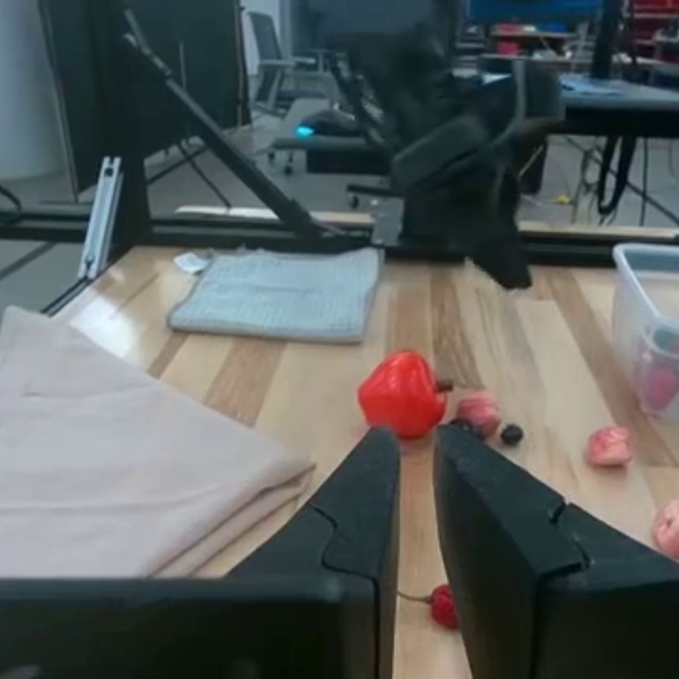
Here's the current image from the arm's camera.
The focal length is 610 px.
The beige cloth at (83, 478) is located 32 cm from the end effector's fingertips.
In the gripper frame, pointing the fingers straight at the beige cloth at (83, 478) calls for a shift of 18 cm to the left and 15 cm down.
